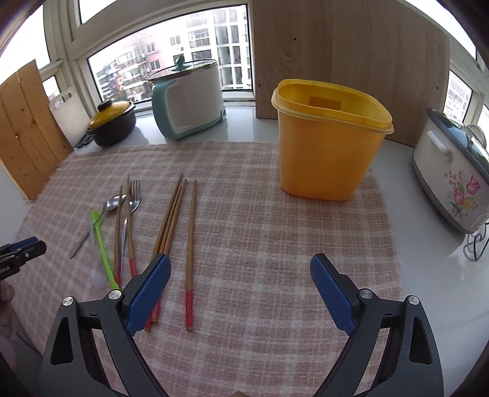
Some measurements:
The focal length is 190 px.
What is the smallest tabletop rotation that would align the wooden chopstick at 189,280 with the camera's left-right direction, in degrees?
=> approximately 85°
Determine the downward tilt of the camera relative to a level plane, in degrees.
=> approximately 50°
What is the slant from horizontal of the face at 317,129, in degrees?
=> approximately 83°
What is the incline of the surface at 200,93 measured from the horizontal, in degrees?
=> approximately 90°
